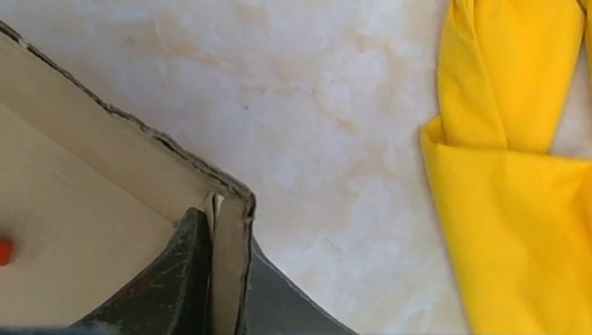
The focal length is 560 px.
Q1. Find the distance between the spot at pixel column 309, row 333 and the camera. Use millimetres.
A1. Around 76 mm.

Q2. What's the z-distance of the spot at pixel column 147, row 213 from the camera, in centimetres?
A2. Around 35.1 cm.

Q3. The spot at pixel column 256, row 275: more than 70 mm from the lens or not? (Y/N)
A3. Y

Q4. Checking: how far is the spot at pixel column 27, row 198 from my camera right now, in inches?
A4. Its depth is about 13.3 in.

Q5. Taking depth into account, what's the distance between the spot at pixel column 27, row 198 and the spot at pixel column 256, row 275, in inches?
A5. It's about 11.4 in.

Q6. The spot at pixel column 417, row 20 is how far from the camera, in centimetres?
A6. Looks like 39.1 cm.

